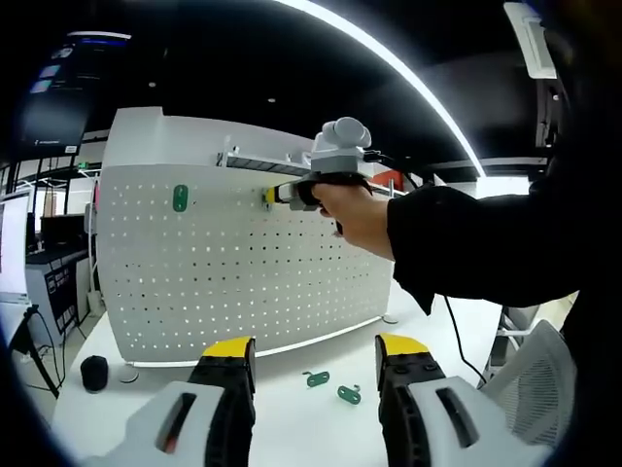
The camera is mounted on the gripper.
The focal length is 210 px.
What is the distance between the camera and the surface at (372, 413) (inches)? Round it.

9

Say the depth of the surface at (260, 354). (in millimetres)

377

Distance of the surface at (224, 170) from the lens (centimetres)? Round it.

32

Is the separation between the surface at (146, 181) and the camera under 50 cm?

yes

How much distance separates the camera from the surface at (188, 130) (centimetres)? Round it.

216

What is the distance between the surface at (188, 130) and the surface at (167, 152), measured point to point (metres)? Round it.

0.42

